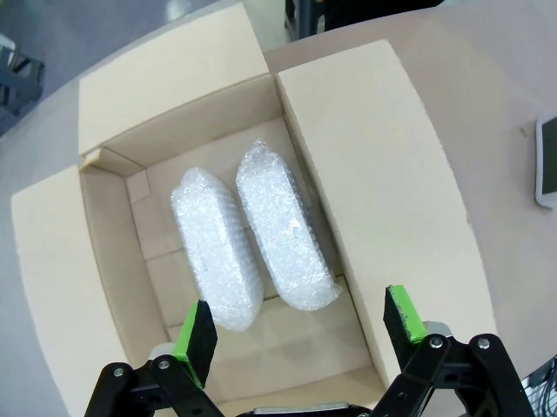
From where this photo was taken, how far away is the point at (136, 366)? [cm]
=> 29.8
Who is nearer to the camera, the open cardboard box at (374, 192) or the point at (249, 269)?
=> open cardboard box at (374, 192)
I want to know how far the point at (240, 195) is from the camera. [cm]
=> 31.8
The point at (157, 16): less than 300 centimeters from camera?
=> yes
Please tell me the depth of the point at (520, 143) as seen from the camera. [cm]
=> 35.6
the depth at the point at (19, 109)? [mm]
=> 1552
